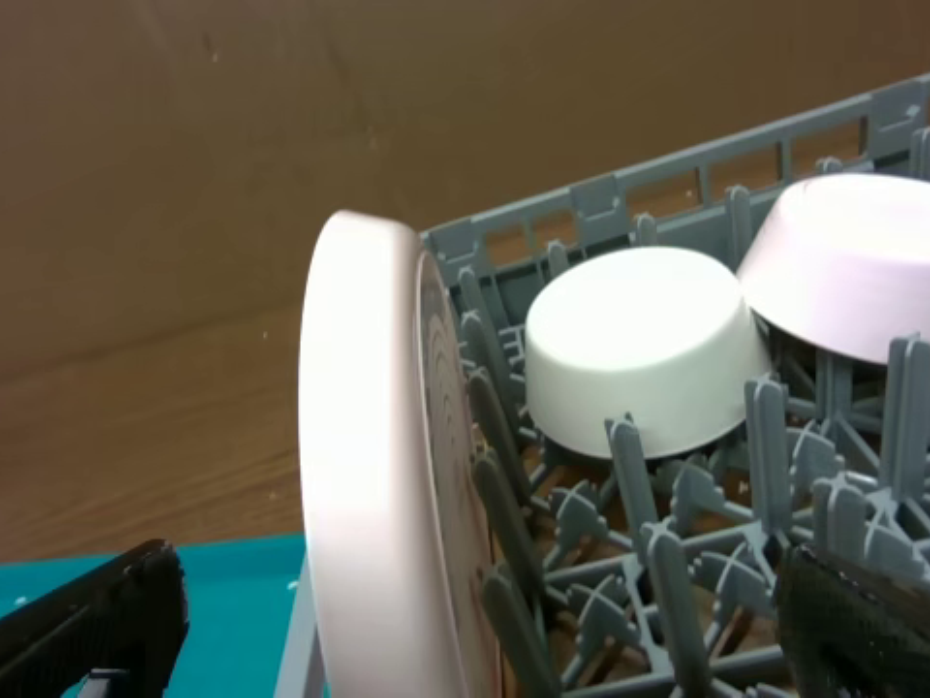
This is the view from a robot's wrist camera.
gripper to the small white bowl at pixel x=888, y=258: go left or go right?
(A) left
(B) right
B
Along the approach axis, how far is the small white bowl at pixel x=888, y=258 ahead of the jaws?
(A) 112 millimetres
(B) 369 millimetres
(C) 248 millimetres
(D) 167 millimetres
D
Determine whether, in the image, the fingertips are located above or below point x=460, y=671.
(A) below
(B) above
B
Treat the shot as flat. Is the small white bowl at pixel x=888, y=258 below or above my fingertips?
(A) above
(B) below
A
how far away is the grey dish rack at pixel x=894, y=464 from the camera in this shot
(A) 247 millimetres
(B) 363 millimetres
A
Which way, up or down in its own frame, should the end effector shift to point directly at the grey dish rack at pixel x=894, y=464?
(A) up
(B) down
B
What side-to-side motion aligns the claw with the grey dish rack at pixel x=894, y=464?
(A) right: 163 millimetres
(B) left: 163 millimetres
A
